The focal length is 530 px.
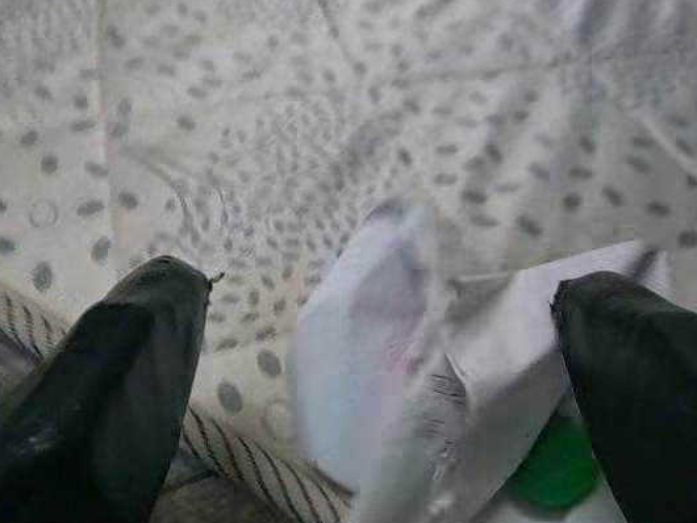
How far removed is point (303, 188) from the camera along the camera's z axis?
0.167 metres

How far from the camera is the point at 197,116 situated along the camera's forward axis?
0.185 m

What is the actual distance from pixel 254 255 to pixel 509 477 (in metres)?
0.085

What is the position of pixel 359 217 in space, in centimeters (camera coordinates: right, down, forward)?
(0.3, -1.3, 16.1)

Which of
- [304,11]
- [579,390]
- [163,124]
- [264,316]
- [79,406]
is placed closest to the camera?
[79,406]

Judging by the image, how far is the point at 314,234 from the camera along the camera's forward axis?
15.5 cm

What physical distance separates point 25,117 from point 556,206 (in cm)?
17.8

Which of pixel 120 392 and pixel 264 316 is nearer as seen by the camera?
pixel 120 392

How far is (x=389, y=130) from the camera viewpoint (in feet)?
0.614

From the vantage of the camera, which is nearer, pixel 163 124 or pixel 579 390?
pixel 579 390

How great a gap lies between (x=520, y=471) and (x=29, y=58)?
216 millimetres

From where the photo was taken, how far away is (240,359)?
130 mm

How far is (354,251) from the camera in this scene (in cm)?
13.8

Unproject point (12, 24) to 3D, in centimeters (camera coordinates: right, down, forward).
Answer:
(-13.5, -9.6, 21.2)

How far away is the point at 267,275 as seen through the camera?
145 millimetres

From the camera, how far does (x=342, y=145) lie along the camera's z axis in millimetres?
181

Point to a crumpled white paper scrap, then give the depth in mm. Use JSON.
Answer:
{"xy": [443, 386], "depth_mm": 97}

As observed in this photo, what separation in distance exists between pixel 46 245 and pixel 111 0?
0.138 m
